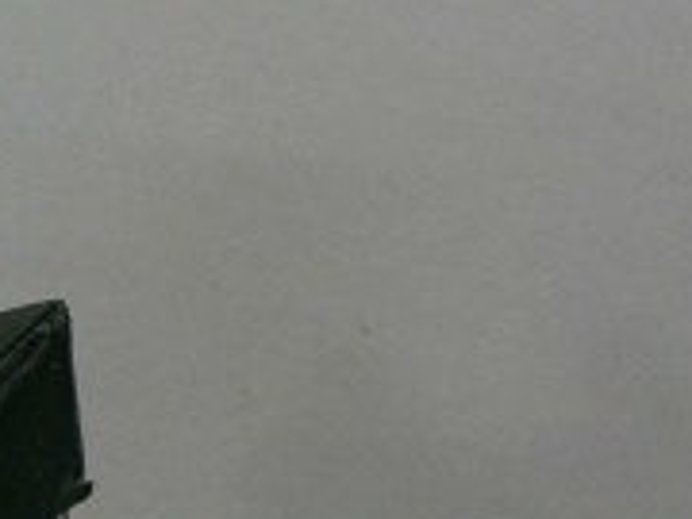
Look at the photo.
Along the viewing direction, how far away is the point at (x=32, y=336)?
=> Approx. 8.5cm
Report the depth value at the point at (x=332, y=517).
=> Approx. 13.0cm
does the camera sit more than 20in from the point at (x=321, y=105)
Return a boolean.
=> False
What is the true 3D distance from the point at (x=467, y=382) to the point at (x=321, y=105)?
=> Approx. 7.1cm
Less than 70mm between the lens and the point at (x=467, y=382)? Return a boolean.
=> False
